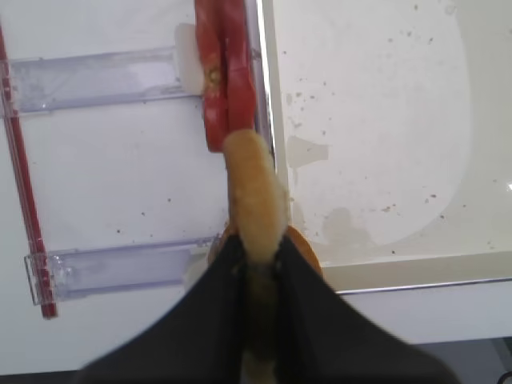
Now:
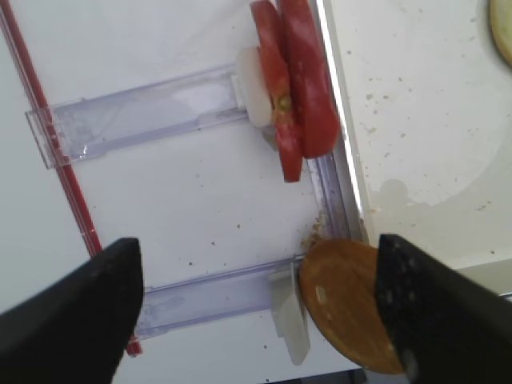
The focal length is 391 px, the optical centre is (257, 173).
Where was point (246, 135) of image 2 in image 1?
[187, 114]
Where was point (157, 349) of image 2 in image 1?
[74, 313]
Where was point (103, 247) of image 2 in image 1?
[36, 203]
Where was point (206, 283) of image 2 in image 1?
[130, 251]
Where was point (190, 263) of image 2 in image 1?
[118, 231]
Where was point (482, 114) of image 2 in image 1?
[393, 123]
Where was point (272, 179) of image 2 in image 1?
[205, 158]
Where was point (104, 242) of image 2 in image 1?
[38, 198]
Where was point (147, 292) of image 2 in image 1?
[72, 254]
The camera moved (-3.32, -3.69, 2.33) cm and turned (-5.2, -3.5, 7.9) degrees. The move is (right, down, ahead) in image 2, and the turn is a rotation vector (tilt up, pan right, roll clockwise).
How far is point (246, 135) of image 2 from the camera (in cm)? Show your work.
Match in image 1: (187, 114)
Lens distortion: small
Without the rotation = (187, 114) rotated by (5.2, 3.5, -7.9) degrees = (200, 87)
Disparity in y = 87 - 135 = -48 px
Pixels from centre = 87 - 173 = -86 px
Depth = (focal length * move down - pixels from centre * move ahead) / disparity = (391 * (-3.69) - (-86) * 2.33) / (-48) = (-1442.79 - (-200.38)) / (-48) = -1242.41 / (-48) = 25.9 cm
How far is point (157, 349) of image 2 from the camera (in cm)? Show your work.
Match in image 1: (74, 313)
Lens distortion: small
Without the rotation = (74, 313) rotated by (5.2, 3.5, -7.9) degrees = (124, 292)
Disparity in y = 292 - 349 = -57 px
Pixels from centre = 292 - 173 = 119 px
Depth = (focal length * move down - pixels from centre * move ahead) / disparity = (391 * (-3.69) - 119 * 2.33) / (-57) = (-1442.79 - 277.27) / (-57) = -1720.06 / (-57) = 30.2 cm
